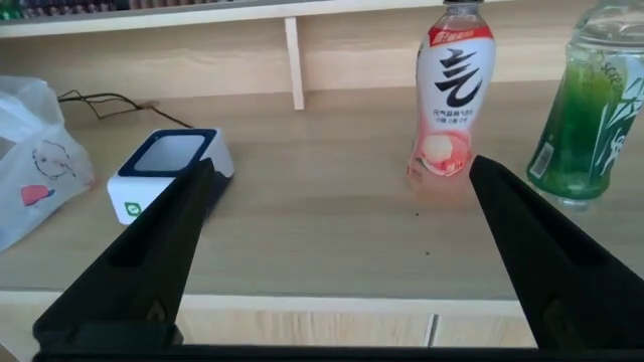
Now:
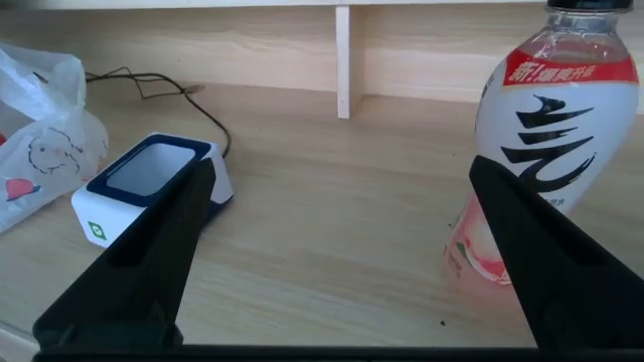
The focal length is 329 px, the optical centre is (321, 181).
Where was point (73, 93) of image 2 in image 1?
[49, 111]
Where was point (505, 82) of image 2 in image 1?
[431, 45]
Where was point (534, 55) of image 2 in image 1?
[443, 28]
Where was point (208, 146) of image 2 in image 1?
[214, 131]
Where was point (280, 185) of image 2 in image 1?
[270, 159]
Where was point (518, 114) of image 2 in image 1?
[441, 61]
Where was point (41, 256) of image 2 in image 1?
[79, 244]
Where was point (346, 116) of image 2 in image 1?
[301, 107]
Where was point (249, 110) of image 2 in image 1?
[213, 114]
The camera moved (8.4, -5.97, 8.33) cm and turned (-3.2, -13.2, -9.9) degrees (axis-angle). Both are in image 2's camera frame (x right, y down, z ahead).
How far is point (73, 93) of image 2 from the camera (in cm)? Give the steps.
Same point in image 1: (49, 111)
Lens distortion: small
With the camera's turn undone = (49, 111) rotated by (3.2, 13.2, 9.9) degrees = (169, 68)
Disparity in x = 169 - 73 = 96 px
Pixels from centre = 169 - 321 = -152 px
Depth = (focal length * move right - pixels from centre * move ahead) / disparity = (329 * 8.4 - (-152) * 8.33) / 96 = (2763.6 - (-1266.16)) / 96 = 4029.76 / 96 = 42.0 cm
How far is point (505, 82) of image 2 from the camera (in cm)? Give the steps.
Same point in image 1: (431, 45)
Lens distortion: small
With the camera's turn undone = (431, 45) rotated by (3.2, 13.2, 9.9) degrees = (556, 36)
Disparity in x = 556 - 505 = 51 px
Pixels from centre = 556 - 321 = 235 px
Depth = (focal length * move right - pixels from centre * move ahead) / disparity = (329 * 8.4 - 235 * 8.33) / 51 = (2763.6 - 1957.55) / 51 = 806.05 / 51 = 15.8 cm
